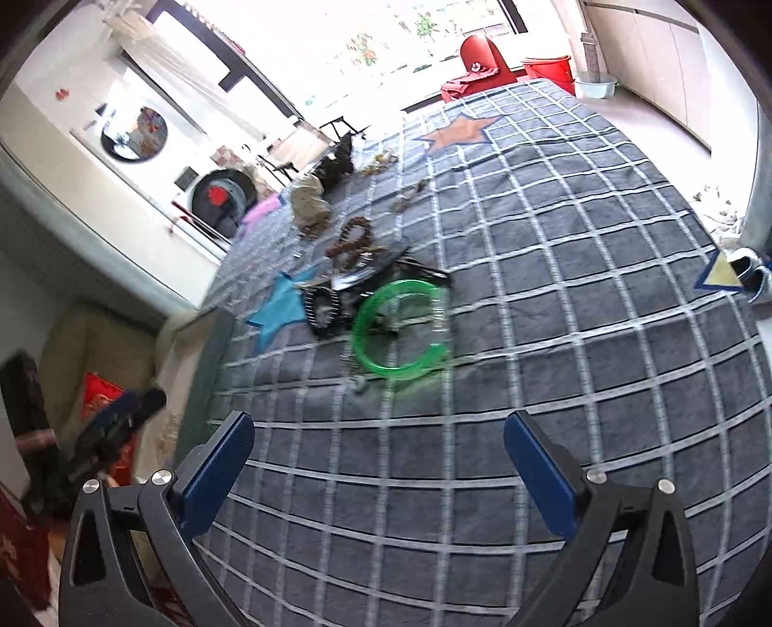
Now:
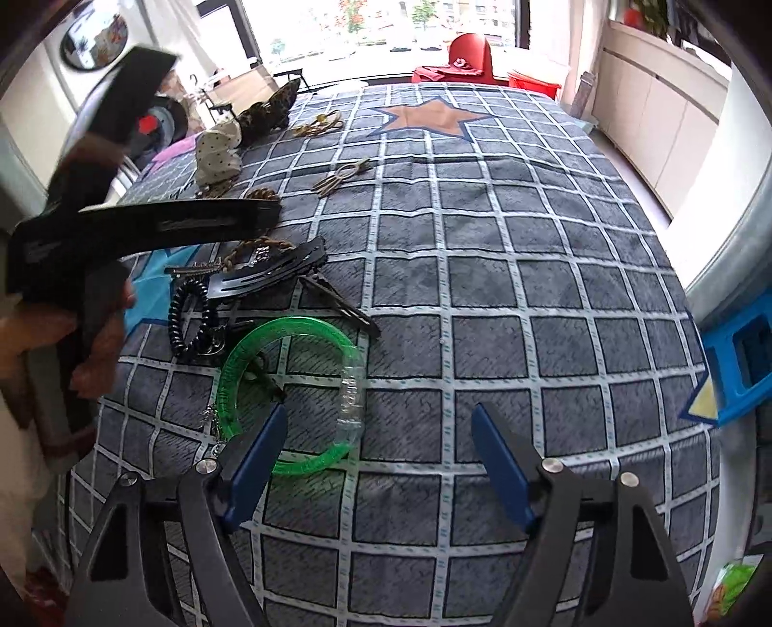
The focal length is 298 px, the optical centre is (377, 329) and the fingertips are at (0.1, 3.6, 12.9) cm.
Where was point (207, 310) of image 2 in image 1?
[335, 300]
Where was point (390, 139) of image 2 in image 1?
[434, 160]
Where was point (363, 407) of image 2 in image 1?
[451, 327]
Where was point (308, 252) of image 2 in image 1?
[398, 247]
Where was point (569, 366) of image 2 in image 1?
[584, 269]
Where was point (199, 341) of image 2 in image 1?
[334, 320]
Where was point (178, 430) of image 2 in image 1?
[323, 382]
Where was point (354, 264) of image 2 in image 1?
[430, 247]
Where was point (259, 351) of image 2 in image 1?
[378, 312]
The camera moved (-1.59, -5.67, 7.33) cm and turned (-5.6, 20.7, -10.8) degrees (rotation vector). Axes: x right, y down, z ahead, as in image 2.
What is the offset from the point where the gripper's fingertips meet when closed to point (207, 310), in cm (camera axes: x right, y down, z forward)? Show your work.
Same point in image 1: (335, 300)
Lens distortion: large, but it mostly cancels out here
With the camera's turn undone = (335, 300) rotated by (5.6, -20.7, 10.8) degrees = (223, 245)
Parallax in y = 245 − 310 = -65 px
Pixels from centre = 245 − 329 = -84 px
Depth = (focal length × move down − pixels from centre × move ahead) / parallax = (298 × (-5.67) − (-84) × 7.33) / (-65) = (-1689.66 − (-615.72)) / (-65) = -1073.94 / (-65) = 16.5 cm
Right of the camera ≈ -10.7 cm
Down from the camera ≈ -1.2 cm
From the fingertips = (right, down, depth) − fingertips = (-10.7, -1.2, 16.5) − (0.1, 3.6, 12.9) = (-10.8, -4.8, 3.6) cm
Between the fingers? no
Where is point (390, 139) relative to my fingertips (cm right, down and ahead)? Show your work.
Same point in image 1: (434, 160)
Lens distortion: too large to triangulate
Depth ≈ 24.9 cm
Right of the camera ≈ 1.3 cm
Down from the camera ≈ -18.7 cm
From the fingertips = (right, down, depth) − fingertips = (1.3, -18.7, 24.9) − (0.1, 3.6, 12.9) = (1.2, -22.3, 12.0) cm
Between the fingers? no
